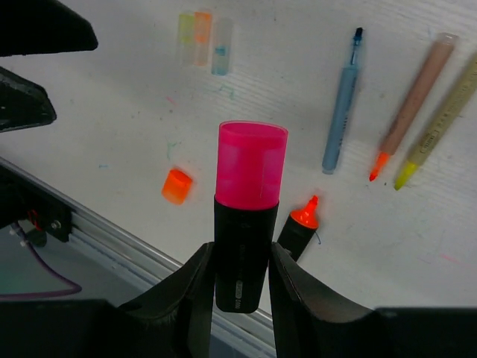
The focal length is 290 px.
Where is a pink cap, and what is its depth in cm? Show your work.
Location: (252, 147)
Edge pixels: (247, 209), (254, 122)
Size in the image = sqrt((254 - 247)^2 + (209 - 122)^2) = 87 px
True size: about 3.4 cm
Distance = focal length * true size / size in the image = 290 * 3.4 / 87 = 11.3 cm
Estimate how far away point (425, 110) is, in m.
0.197
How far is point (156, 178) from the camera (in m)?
0.326
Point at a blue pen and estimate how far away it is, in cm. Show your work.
Location: (350, 70)
Edge pixels: (328, 173), (359, 27)
Size in the image = sqrt((359 - 328)^2 + (173 - 27)^2) = 149 px
True size: about 10.5 cm
Distance = focal length * true size / size in the image = 290 * 10.5 / 149 = 20.4 cm
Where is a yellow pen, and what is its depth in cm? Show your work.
Location: (464, 87)
Edge pixels: (432, 119), (447, 129)
Size in the image = sqrt((447 - 432)^2 + (129 - 119)^2) = 18 px
True size: about 1.1 cm
Distance = focal length * true size / size in the image = 290 * 1.1 / 18 = 17.7 cm
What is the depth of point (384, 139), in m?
0.216
